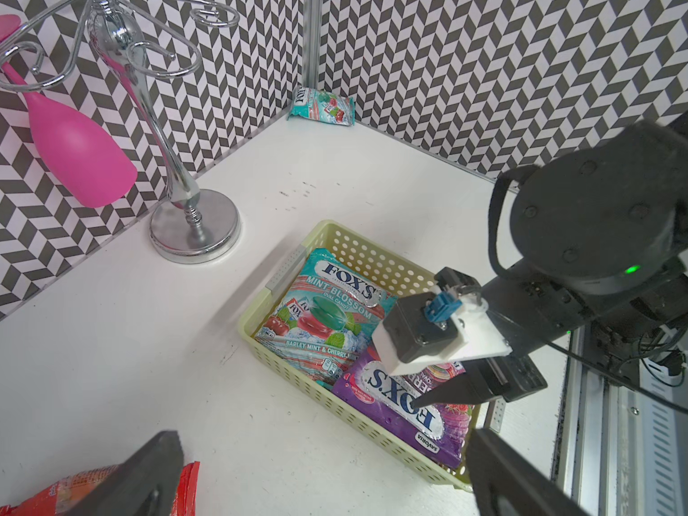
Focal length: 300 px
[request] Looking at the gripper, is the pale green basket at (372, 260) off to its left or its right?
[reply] Measured against the claw, the pale green basket at (372, 260) lies right.
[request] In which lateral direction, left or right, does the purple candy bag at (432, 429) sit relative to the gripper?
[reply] The lateral correction needed for the purple candy bag at (432, 429) is to the right.
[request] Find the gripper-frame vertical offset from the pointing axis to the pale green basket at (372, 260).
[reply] In the end effector's frame, the vertical correction needed to align with the pale green basket at (372, 260) is 0.107 m down.
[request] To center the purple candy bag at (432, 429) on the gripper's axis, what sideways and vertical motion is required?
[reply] The alignment correction needed for the purple candy bag at (432, 429) in the tool frame is 0.130 m right and 0.199 m down.
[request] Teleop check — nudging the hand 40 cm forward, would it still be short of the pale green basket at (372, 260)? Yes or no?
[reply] no
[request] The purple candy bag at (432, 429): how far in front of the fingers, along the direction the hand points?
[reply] The purple candy bag at (432, 429) lies ahead of the gripper tips, along the gripper axis, by 0.148 m.
